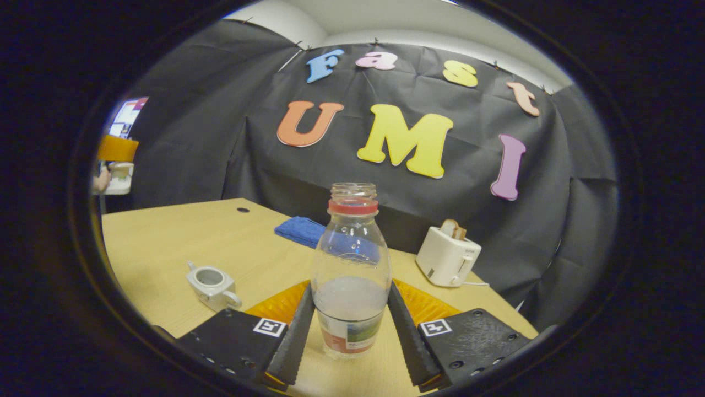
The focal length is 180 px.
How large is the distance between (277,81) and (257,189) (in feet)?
3.041

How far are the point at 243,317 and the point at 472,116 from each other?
0.919m

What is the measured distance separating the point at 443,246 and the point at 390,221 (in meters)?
0.264

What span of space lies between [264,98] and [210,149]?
543 mm

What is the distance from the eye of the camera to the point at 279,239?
0.521 m

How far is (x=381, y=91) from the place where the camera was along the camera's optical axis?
0.695 metres

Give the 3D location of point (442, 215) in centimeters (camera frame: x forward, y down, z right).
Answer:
(62.1, 5.7, 34.4)

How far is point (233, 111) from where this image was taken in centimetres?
78.6

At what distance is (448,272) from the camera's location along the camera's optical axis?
16.30 inches

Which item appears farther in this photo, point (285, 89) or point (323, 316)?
point (285, 89)

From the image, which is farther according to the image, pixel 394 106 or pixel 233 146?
pixel 233 146

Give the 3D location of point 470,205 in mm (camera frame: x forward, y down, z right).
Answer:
(576, 11, 449)

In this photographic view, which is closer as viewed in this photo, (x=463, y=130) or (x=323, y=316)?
(x=323, y=316)

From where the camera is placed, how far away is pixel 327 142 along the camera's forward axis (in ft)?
2.527

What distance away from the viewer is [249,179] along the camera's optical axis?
916 mm

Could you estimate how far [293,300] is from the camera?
99mm

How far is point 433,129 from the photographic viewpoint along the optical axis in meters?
0.620

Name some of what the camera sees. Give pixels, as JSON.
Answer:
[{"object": "uncapped water bottle", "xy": [351, 264]}, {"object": "lidless teapot", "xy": [212, 284]}]
